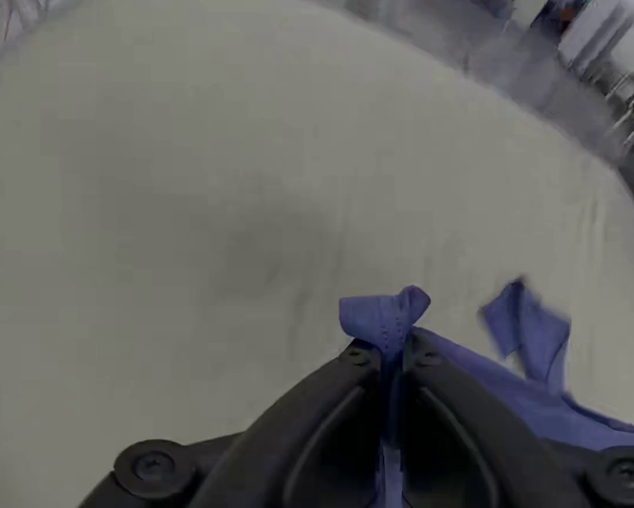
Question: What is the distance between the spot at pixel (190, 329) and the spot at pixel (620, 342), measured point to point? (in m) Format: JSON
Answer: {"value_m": 0.781}

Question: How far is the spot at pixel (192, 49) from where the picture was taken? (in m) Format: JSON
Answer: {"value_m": 0.560}

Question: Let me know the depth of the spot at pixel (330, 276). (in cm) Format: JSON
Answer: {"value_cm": 42.3}

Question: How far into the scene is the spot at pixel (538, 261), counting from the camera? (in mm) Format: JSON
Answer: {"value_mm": 535}

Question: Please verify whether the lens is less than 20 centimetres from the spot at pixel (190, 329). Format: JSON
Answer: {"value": false}

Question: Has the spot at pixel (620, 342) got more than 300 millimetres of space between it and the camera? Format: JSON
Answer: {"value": true}

